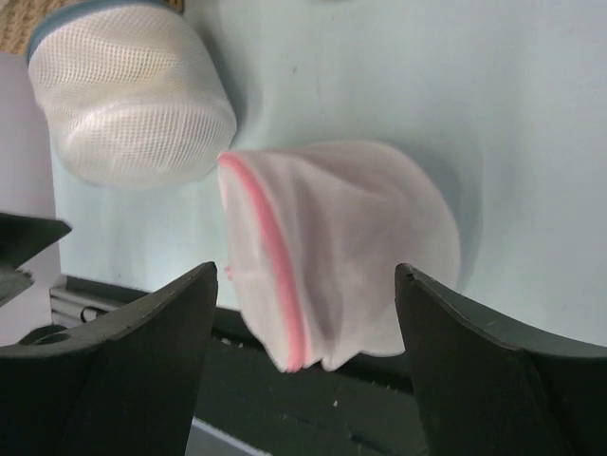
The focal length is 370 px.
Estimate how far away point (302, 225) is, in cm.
20.2
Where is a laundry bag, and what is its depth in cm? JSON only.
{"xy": [131, 99], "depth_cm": 29.5}
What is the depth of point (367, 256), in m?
0.213
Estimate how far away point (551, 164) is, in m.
0.239
